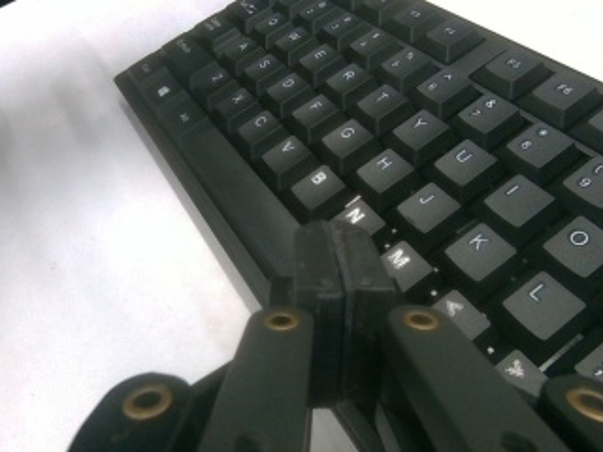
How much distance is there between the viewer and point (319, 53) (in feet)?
0.544

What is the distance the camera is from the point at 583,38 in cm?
17.2

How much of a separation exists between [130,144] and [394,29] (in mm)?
129

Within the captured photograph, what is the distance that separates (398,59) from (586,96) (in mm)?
62

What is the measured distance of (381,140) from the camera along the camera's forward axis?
0.463 ft

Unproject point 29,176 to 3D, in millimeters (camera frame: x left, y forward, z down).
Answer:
(133, 195, -24)

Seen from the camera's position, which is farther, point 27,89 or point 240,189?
point 27,89

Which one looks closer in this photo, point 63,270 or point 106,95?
point 63,270

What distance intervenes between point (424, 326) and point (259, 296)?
52 millimetres

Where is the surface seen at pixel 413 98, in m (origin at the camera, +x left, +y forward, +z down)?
(-0.040, 0.146, -0.045)

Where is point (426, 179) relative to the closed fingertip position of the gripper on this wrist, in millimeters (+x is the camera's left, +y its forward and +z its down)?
(-33, 17, -21)

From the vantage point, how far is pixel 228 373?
5.6cm

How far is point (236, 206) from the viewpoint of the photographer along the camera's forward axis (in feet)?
0.450

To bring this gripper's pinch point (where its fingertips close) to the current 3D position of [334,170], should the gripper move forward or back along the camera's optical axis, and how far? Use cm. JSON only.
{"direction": "forward", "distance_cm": 2.6}

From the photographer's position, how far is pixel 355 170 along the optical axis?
0.135 metres

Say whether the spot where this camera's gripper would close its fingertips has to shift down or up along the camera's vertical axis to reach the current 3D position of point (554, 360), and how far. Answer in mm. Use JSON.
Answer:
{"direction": "down", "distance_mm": 24}

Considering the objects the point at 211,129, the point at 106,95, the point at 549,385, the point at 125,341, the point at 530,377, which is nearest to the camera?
the point at 549,385

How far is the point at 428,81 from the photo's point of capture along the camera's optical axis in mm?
143

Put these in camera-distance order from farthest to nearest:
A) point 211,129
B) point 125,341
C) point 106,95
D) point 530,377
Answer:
point 106,95, point 211,129, point 125,341, point 530,377

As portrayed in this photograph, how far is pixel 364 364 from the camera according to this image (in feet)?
0.247

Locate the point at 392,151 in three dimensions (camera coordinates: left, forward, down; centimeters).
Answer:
(-2.9, 13.2, -2.4)

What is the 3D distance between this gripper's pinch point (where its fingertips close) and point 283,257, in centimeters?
1.2

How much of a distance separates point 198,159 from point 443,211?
89 mm

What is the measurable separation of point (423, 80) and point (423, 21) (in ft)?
0.099

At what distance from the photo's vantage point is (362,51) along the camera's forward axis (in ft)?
0.525

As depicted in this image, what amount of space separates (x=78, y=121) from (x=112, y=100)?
0.067ft

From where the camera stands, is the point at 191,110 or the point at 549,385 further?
the point at 191,110
